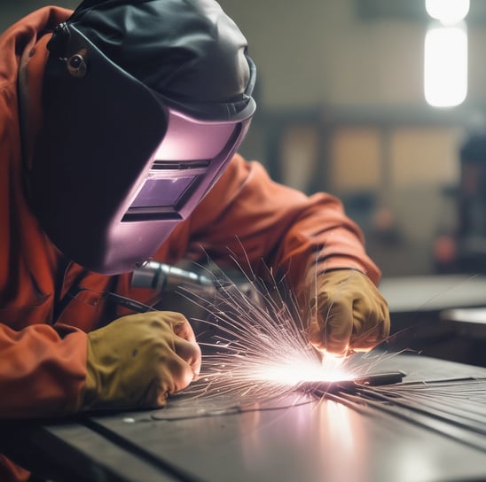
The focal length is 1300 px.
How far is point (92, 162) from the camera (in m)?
1.622
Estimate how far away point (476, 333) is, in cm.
208.2
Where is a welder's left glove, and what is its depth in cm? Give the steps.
Location: (347, 314)
Edge pixels: (342, 269), (351, 352)
Apparent size = √((351 − 342)² + (352 − 269)²) = 83 px
Physical size ≈ 11.4 cm
Depth = focal length × physical size ÷ apparent size = 1300 × 11.4 ÷ 83 = 178.6 cm
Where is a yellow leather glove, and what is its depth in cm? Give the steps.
Location: (140, 361)
Edge pixels: (84, 390), (193, 334)
Apparent size = √((193 − 84)² + (390 − 334)²) = 123 px
Physical size ≈ 14.7 cm
Depth = focal length × physical size ÷ apparent size = 1300 × 14.7 ÷ 123 = 155.4 cm
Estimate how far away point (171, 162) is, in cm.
163.4
